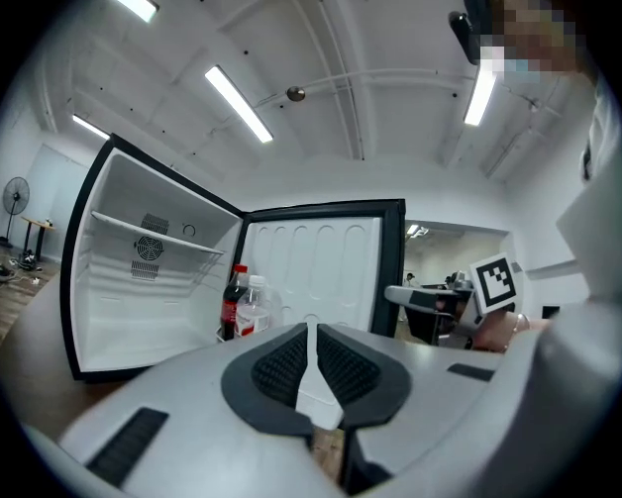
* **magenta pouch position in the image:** no magenta pouch visible
* **foreground pick, the surface at (x=249, y=184) vs the white door liner at (x=312, y=273):** the white door liner at (x=312, y=273)
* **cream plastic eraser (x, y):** cream plastic eraser not found
